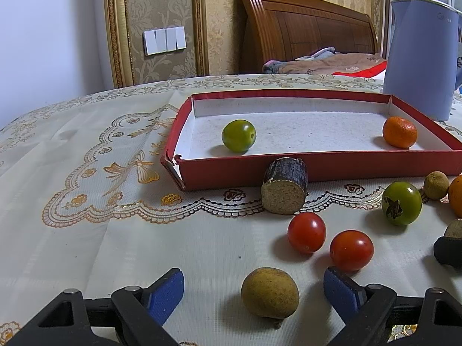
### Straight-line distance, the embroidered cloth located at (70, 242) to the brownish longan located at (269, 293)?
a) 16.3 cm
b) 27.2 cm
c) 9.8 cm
a

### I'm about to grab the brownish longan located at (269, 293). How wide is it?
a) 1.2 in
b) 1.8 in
a

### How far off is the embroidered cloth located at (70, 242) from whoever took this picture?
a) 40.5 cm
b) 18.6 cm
b

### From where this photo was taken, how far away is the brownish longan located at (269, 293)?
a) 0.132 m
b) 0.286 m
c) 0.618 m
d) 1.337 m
a

